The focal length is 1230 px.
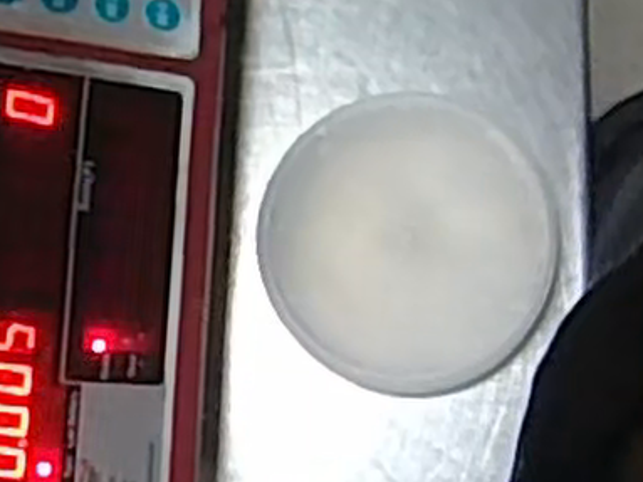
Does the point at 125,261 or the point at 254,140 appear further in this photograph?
the point at 254,140

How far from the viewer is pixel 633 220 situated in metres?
0.37

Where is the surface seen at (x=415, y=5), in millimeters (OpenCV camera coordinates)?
(36, -89, 462)

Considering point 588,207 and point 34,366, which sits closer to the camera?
point 34,366

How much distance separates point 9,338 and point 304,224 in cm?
10.7

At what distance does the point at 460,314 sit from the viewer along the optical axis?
1.400ft

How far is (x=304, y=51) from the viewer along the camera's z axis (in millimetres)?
459

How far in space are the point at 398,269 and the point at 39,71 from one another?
13.7 cm

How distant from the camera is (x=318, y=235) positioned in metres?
0.43

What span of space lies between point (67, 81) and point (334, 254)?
0.11 metres

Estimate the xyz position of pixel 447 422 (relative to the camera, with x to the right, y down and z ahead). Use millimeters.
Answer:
(45, 65, 436)

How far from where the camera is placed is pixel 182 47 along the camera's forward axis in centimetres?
42.3

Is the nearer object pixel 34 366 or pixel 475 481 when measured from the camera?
pixel 34 366

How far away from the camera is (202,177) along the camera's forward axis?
0.43 meters

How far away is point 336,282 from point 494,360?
61 millimetres

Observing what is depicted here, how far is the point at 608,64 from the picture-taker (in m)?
1.47

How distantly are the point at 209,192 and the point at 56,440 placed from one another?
0.324 feet

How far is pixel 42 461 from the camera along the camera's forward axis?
0.39 meters

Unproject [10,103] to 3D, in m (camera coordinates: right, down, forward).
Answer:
(-0.099, -0.044, 0.400)

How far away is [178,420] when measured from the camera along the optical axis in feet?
1.34

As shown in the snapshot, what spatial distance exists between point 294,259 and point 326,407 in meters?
0.06
